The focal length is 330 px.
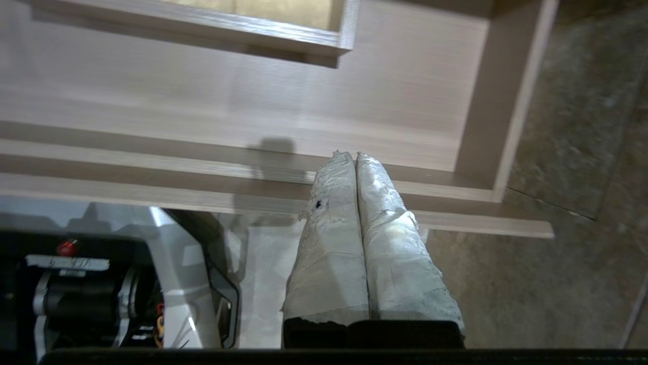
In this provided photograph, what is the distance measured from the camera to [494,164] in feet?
1.55

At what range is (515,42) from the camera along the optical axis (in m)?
0.45

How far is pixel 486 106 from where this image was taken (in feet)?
1.66

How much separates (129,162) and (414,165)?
17.30 inches

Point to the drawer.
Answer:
(253, 116)

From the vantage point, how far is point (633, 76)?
39.7cm

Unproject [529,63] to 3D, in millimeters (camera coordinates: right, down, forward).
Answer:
(269, -157, 427)

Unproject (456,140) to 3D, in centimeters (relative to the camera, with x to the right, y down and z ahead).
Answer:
(22.8, -7.4, 56.6)

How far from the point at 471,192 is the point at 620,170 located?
174mm

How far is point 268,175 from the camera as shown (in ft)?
1.48

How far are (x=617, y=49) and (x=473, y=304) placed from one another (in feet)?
1.65

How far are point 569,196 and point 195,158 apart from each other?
53.8 centimetres

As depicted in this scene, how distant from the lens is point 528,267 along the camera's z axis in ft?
1.76

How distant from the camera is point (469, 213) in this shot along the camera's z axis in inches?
16.24

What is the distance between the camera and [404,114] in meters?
0.54
